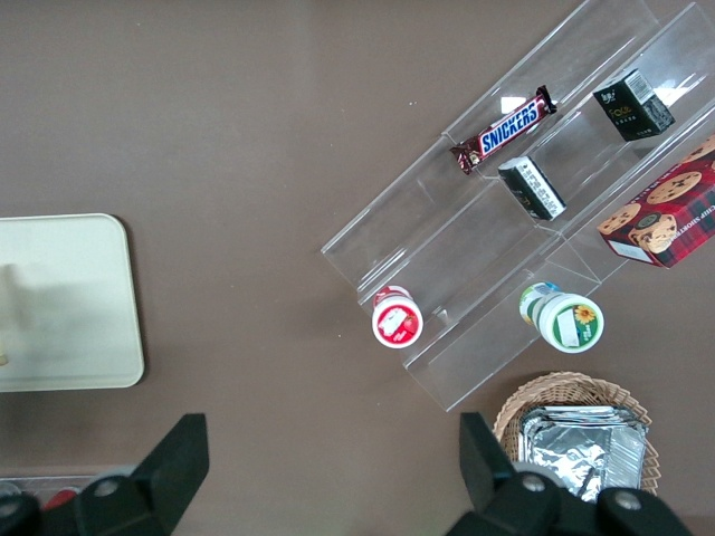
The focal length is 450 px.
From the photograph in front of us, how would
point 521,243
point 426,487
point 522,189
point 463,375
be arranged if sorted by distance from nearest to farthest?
1. point 522,189
2. point 463,375
3. point 521,243
4. point 426,487

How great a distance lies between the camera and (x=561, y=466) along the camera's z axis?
604 mm

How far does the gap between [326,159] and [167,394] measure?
424 mm

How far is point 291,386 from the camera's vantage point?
66.1 cm

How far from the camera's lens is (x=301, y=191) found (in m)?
0.614

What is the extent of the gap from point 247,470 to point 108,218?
1.394 ft

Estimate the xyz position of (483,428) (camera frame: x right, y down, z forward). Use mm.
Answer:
(34, 46, 126)

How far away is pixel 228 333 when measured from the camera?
650 mm

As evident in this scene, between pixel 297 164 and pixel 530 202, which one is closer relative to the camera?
pixel 530 202

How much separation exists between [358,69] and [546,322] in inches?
15.87

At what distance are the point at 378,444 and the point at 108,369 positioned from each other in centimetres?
41.7

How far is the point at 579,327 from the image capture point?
0.377m

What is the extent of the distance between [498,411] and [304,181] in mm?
450

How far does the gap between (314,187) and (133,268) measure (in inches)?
11.22

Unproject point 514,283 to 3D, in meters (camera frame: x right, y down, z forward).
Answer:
(0.207, 0.025, 0.611)

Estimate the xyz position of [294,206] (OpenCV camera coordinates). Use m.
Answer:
(-0.097, -0.082, 0.618)

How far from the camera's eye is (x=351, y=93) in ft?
1.939

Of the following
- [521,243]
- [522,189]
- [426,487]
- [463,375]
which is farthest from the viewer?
[426,487]

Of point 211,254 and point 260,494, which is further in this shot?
point 260,494

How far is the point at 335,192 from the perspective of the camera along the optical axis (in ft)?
2.013

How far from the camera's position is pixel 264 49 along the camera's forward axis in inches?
22.97

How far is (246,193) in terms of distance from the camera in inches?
24.23
